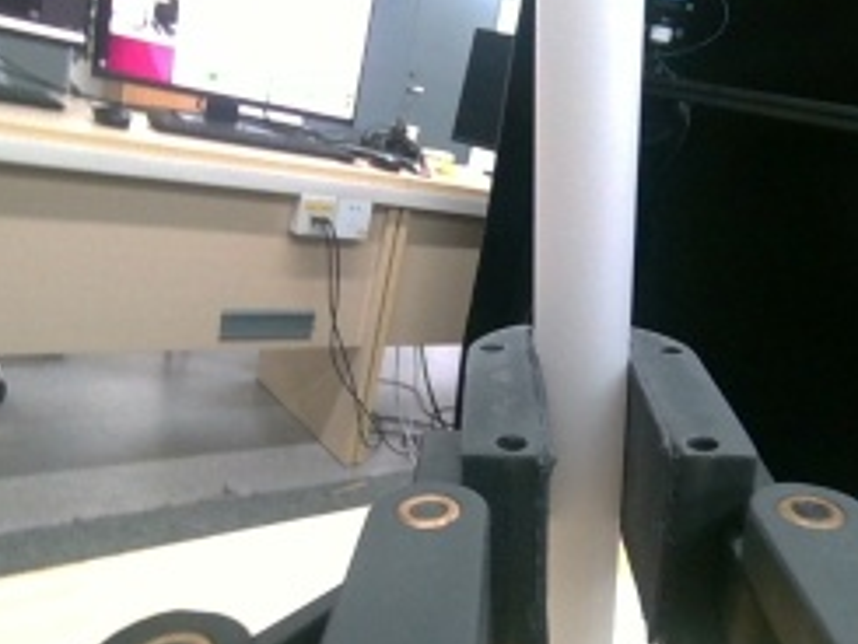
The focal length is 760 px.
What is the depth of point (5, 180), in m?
1.267
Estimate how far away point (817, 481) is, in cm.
136.2
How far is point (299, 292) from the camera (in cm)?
169.3
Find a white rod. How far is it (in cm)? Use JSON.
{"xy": [593, 229], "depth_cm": 9.4}
